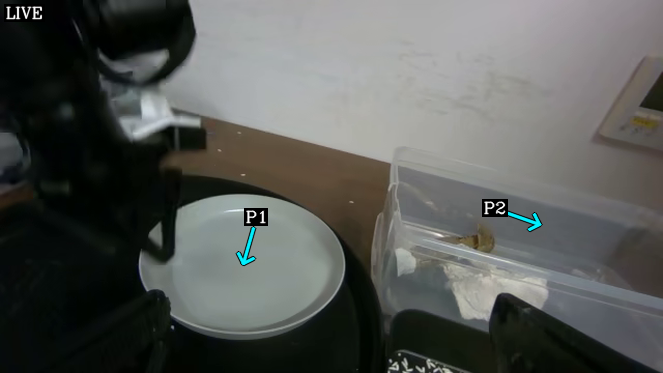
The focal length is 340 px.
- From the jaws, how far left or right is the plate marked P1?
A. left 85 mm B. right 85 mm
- A. left 85 mm
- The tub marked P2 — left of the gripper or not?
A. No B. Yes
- A. No
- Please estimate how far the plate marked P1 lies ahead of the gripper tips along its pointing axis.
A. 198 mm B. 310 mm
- A. 198 mm
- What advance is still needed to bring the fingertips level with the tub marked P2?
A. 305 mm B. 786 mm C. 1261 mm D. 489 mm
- A. 305 mm
